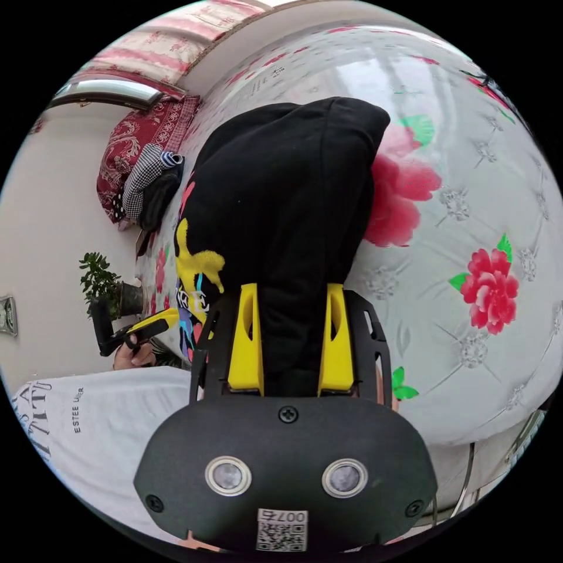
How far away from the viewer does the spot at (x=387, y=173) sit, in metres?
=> 0.161 m
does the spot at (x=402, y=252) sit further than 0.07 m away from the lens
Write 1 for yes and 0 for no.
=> 1
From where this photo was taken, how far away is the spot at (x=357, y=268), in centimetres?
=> 19.1 cm
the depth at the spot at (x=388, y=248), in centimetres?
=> 16.8 cm
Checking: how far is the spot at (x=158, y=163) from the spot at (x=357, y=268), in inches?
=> 40.1 in
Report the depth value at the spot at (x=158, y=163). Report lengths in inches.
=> 21.6 in
